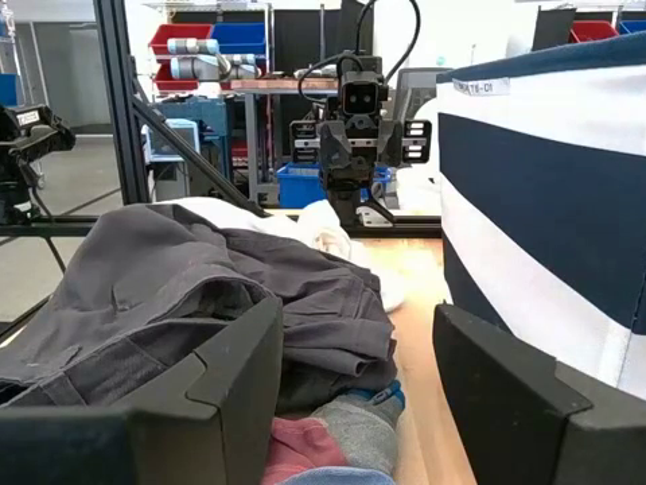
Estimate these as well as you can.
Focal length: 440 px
The point at (548, 69) appears at a camera distance of 0.194 m.
From where the picture was taken, the point at (592, 227) is about 0.176 m away.
The actual distance between the point at (181, 383) and the point at (206, 322) is close to 0.212 m.
